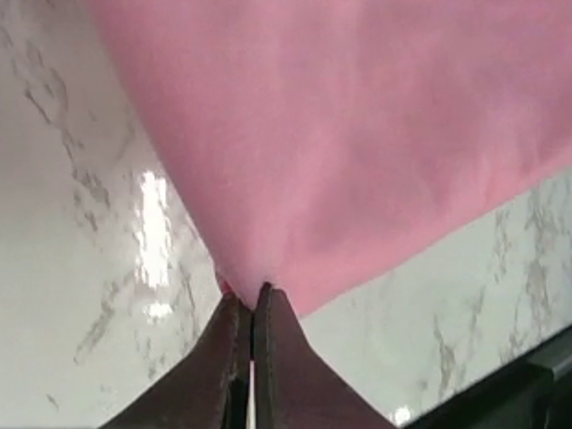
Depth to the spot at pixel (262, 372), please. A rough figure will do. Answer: Roughly 10cm from the viewpoint.
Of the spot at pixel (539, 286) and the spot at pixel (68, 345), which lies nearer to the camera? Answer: The spot at pixel (68, 345) is the nearer one.
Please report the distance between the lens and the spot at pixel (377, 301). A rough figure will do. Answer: Depth: 32cm.
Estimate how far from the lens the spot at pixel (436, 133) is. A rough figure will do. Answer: It's 21cm away.
